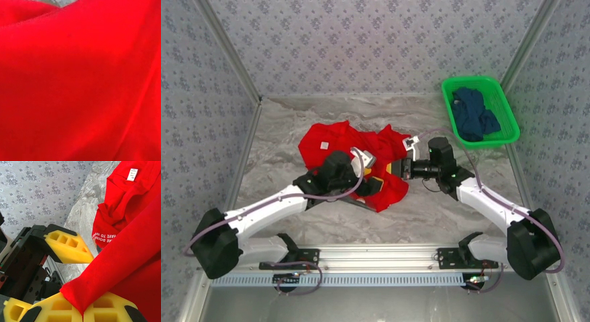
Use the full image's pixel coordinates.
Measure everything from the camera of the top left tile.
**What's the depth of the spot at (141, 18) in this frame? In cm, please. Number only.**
9.3

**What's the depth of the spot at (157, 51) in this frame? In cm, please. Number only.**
8.7

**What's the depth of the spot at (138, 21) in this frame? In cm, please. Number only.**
9.5

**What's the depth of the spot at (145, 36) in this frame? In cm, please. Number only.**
9.3

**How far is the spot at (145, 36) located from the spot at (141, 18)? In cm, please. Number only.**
0.6

